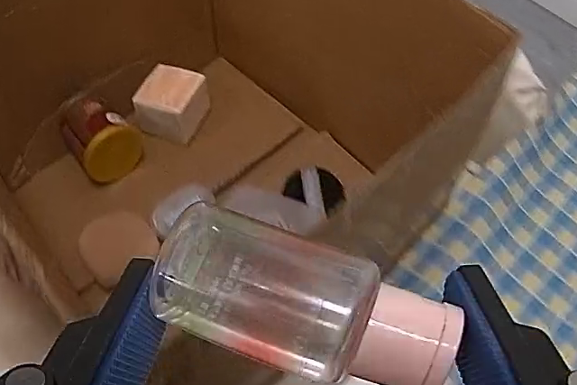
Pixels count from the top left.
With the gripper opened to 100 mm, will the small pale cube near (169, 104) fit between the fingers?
yes
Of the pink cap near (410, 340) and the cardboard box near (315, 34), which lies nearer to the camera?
pink cap
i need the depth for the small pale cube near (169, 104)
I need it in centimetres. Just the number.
47.7
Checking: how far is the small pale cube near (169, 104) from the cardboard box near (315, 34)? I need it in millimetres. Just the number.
141
